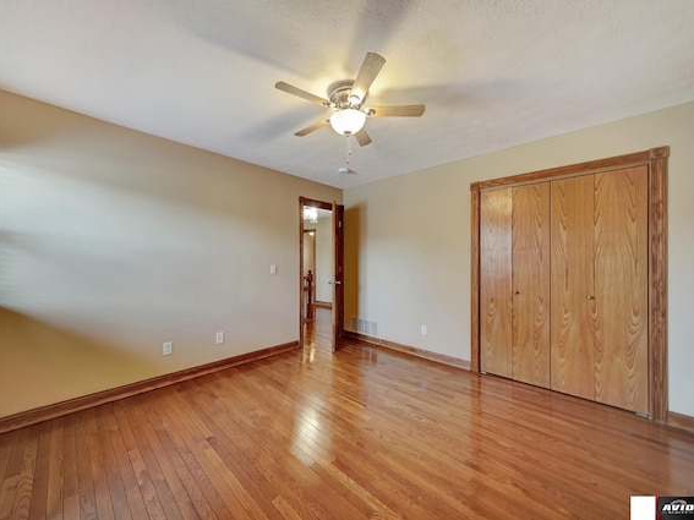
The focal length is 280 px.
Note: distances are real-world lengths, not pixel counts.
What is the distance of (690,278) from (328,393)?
9.99 ft

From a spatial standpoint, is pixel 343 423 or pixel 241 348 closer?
pixel 343 423

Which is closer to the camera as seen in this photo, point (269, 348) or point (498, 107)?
point (498, 107)

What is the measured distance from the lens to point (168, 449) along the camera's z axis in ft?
5.92

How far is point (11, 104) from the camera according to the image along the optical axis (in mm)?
1919

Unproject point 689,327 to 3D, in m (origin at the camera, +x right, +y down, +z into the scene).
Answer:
(2.59, 0.51, 2.30)

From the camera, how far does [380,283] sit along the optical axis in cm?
427

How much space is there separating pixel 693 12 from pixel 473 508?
2682 mm

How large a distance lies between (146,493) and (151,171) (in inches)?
102

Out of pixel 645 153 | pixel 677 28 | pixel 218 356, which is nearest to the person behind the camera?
pixel 677 28

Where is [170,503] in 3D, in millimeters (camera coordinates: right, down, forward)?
(-939, 1287, 1408)

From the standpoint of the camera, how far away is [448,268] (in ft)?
11.7

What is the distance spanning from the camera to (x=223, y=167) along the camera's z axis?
319cm

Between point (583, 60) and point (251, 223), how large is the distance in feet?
10.6

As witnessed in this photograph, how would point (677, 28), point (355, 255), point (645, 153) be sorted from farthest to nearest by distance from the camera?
point (355, 255) → point (645, 153) → point (677, 28)

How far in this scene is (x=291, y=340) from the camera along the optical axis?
156 inches

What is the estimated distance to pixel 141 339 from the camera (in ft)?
8.40

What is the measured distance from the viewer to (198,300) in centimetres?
299

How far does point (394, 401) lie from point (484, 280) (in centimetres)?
170

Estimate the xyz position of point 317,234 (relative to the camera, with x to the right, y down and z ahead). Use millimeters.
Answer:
(-892, -737, 7933)

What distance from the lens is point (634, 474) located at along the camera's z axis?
179 cm

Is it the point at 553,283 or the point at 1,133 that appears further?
the point at 553,283

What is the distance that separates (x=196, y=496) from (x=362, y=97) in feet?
8.20
